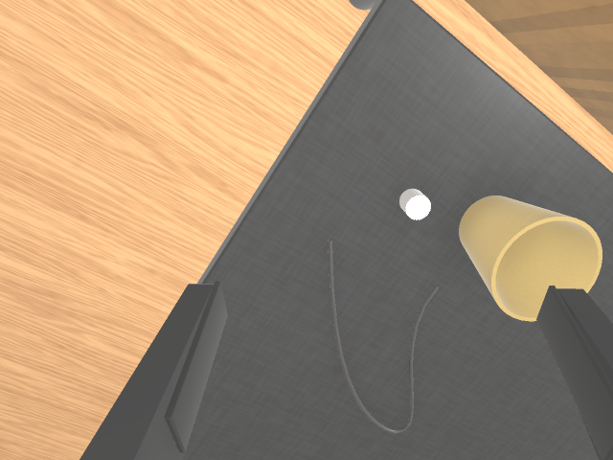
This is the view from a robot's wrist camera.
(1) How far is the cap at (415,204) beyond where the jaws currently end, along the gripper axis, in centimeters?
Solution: ~19.7 cm.
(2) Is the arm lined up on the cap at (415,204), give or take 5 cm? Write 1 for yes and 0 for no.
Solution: 0
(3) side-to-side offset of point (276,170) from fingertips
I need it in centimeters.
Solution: Left 6.3 cm.
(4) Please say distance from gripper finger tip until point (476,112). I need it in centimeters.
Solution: ~25.6 cm.
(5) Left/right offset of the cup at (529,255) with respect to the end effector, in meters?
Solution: Right 0.141 m.
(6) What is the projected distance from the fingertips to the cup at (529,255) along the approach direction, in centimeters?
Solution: ~19.4 cm.
